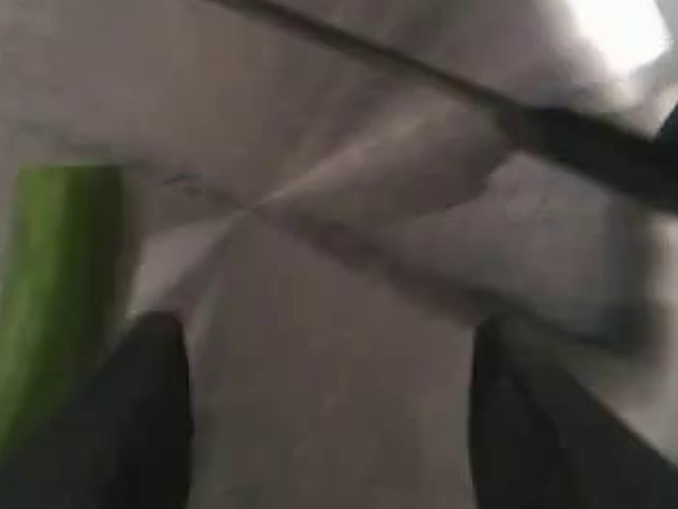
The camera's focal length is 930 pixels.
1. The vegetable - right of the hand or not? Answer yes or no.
No.
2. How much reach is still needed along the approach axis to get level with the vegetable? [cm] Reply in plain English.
The vegetable is 9.1 cm ahead.
